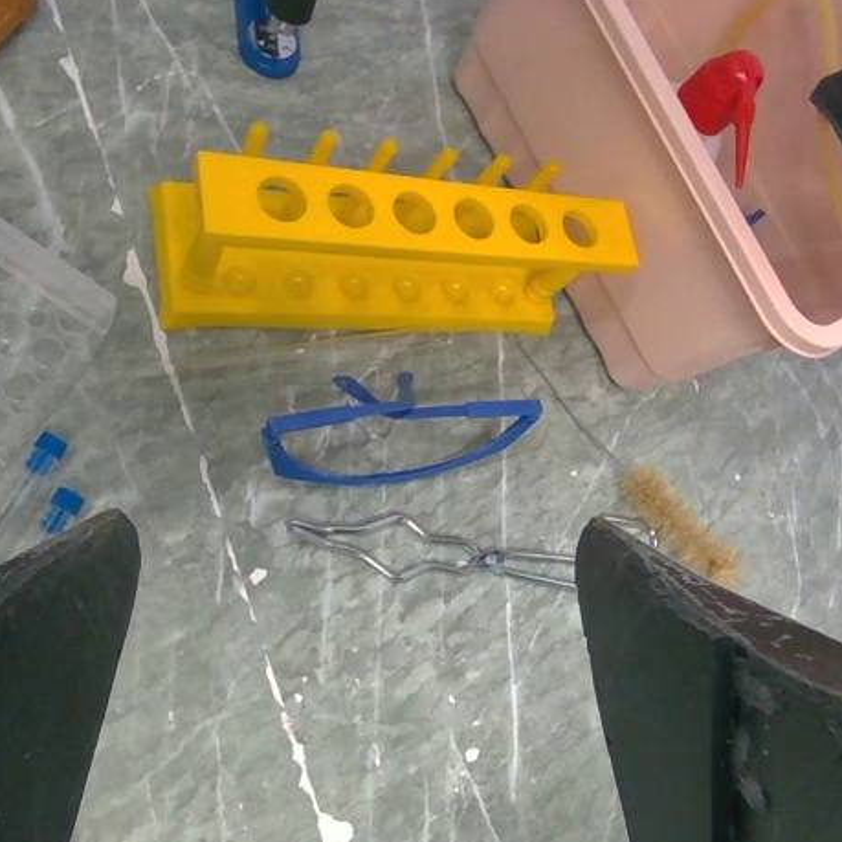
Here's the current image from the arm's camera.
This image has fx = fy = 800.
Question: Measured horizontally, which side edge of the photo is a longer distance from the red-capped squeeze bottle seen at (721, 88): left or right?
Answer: left

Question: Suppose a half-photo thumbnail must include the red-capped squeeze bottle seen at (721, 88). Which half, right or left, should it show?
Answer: right

